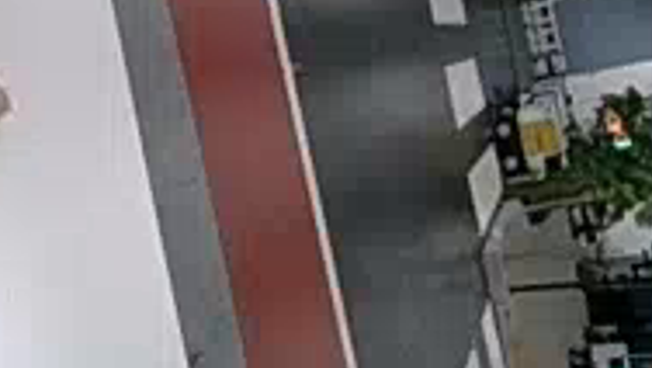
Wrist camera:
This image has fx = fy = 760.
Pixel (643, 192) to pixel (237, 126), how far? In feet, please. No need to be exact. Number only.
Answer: 23
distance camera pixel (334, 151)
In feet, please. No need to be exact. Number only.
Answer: 12
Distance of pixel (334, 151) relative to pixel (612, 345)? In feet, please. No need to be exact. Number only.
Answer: 26
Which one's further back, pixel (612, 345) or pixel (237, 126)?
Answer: pixel (612, 345)
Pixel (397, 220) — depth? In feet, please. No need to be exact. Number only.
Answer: 15
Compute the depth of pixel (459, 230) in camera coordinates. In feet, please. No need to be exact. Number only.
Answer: 20
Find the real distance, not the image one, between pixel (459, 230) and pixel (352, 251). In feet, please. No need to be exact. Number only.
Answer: 9
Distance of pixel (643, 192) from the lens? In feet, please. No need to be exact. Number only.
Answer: 28
